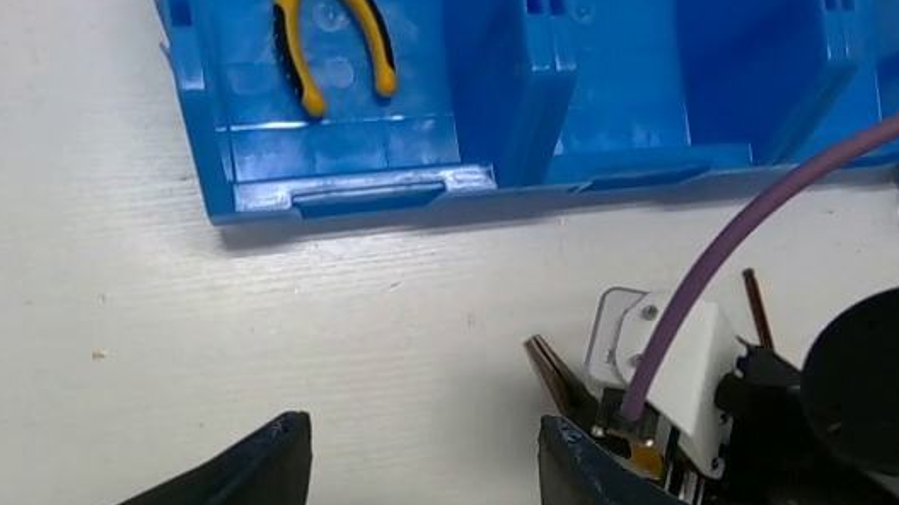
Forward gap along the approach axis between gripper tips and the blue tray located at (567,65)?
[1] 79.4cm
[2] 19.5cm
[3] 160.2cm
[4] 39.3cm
[2]
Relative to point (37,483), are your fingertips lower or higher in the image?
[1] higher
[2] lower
[1]
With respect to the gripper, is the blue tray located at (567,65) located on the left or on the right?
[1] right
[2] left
[1]
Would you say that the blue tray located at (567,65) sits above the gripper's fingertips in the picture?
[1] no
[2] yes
[2]
